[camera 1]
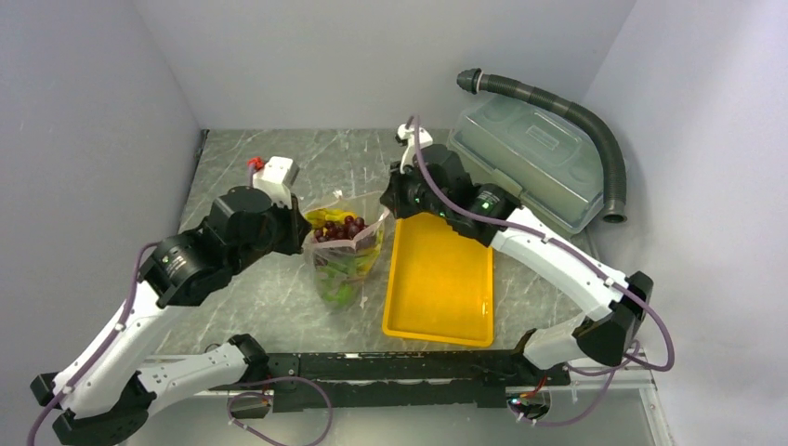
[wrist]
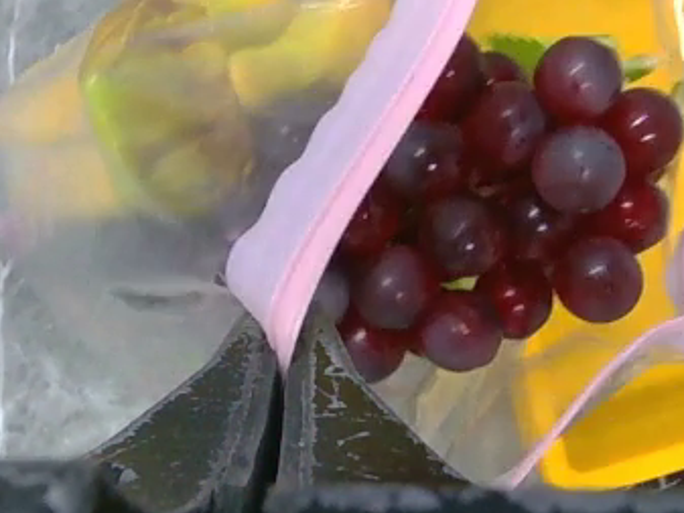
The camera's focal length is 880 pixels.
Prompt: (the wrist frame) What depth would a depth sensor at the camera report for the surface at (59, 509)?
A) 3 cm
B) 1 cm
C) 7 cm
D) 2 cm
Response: A

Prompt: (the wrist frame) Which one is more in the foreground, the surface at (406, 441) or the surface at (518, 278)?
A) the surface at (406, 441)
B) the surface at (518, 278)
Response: A

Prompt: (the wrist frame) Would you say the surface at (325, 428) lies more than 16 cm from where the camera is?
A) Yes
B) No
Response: B

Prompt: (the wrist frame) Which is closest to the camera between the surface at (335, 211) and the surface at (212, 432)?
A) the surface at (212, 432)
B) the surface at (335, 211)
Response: A

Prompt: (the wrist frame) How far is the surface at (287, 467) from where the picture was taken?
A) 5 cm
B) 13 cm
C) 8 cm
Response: C

